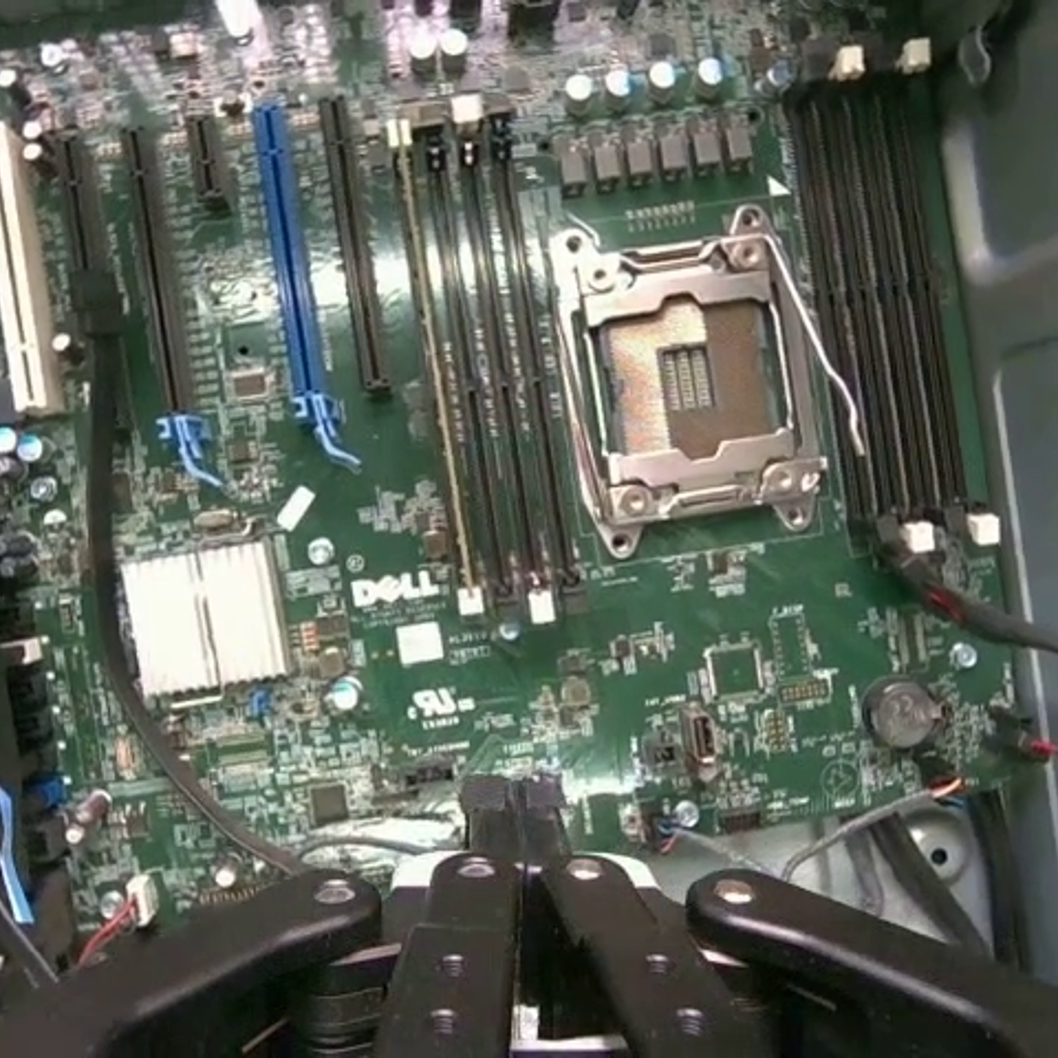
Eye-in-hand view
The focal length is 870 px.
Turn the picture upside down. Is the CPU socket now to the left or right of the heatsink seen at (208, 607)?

left

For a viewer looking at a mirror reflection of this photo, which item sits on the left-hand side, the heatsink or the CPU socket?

the CPU socket

